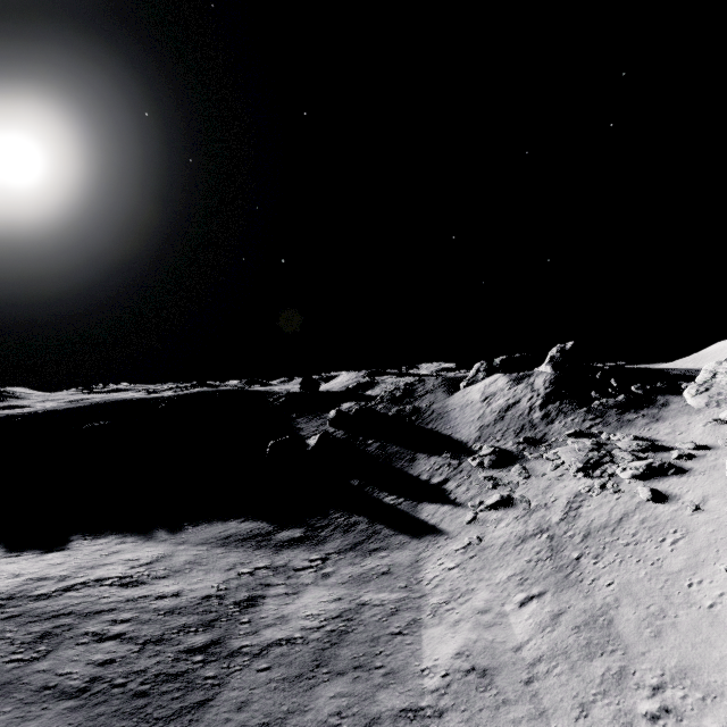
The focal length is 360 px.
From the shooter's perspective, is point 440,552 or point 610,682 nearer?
point 610,682

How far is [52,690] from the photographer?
38.7 ft

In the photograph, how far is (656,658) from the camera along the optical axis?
11.5 metres

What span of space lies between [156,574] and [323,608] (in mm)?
9535

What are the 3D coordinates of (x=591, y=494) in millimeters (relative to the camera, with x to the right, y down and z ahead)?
(13109, 7551, 20922)

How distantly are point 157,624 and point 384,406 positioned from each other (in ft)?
104

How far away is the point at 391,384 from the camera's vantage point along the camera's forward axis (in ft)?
165

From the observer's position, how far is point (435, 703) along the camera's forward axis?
11617mm

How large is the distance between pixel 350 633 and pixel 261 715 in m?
4.54

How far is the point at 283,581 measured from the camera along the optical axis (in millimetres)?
18969

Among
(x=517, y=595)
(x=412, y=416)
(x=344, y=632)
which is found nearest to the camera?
(x=344, y=632)

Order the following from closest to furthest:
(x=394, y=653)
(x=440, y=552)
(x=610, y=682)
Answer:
(x=610, y=682) < (x=394, y=653) < (x=440, y=552)

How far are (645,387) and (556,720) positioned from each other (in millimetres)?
27302

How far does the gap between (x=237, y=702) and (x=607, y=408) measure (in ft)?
99.1

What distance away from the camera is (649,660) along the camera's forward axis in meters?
11.5

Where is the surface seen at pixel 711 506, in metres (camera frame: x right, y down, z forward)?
(15.97, 6.54, 16.67)

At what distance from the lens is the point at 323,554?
2162cm

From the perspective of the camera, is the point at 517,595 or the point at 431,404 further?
the point at 431,404

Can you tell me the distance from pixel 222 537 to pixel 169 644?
10.2 meters

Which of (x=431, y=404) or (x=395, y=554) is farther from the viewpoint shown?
(x=431, y=404)

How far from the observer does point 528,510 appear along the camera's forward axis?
21.6 meters

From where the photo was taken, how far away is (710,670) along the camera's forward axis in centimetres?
1074

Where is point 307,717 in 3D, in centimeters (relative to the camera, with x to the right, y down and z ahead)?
(-172, 1080, 1109)
